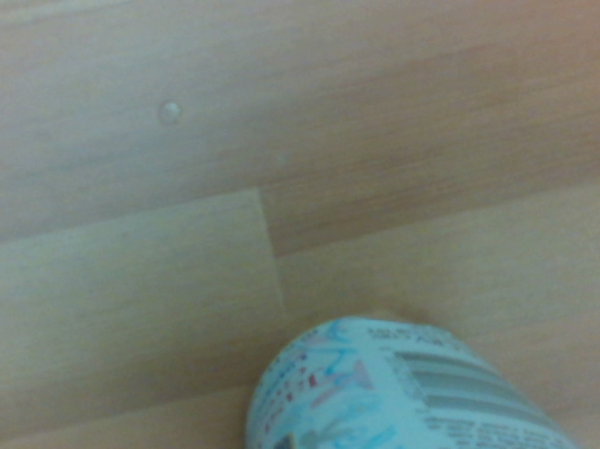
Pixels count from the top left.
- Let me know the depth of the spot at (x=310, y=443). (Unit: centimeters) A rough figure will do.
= 14
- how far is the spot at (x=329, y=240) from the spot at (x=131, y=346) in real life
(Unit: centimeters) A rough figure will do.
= 5
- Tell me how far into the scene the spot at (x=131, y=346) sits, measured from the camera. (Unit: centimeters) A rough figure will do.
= 21
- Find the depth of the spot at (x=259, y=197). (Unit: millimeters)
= 210
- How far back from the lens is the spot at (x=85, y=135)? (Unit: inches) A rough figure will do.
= 8
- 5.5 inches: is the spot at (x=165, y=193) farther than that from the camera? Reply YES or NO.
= YES
